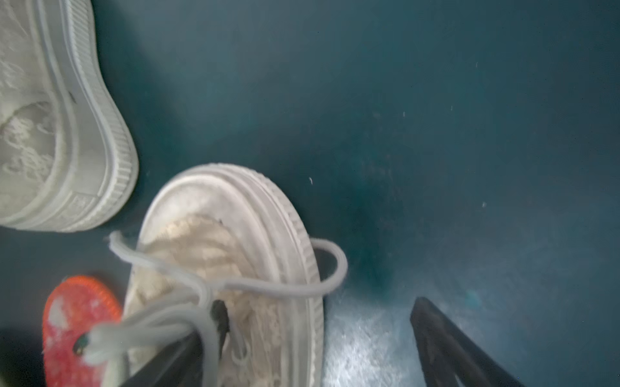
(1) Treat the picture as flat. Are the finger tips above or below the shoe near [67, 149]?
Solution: below
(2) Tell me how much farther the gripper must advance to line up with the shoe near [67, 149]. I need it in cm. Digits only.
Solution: 6.1
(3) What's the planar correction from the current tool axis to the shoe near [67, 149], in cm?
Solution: 14.7 to the left, 5.1 up
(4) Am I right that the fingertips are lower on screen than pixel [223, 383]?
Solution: no
